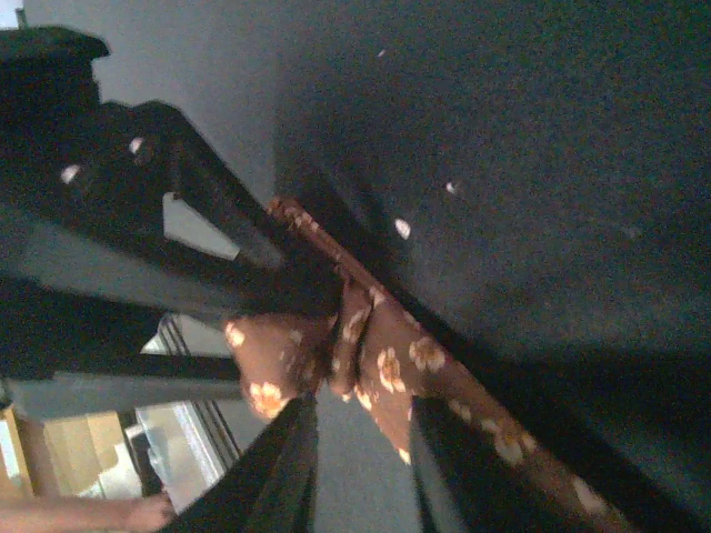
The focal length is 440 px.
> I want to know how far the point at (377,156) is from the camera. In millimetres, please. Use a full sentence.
The distance between the lens and the point at (377,156) is 98 mm.
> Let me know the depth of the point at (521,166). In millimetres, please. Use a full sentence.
The z-distance from the camera to the point at (521,166) is 71 mm.
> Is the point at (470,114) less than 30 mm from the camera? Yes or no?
No.
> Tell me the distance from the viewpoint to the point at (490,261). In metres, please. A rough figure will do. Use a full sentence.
In this image, the depth of the point at (490,261) is roughly 0.08 m.
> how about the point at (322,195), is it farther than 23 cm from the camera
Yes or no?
No.
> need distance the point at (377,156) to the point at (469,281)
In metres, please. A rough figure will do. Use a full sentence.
A straight line from the point at (377,156) to the point at (469,281) would be 0.03 m long.
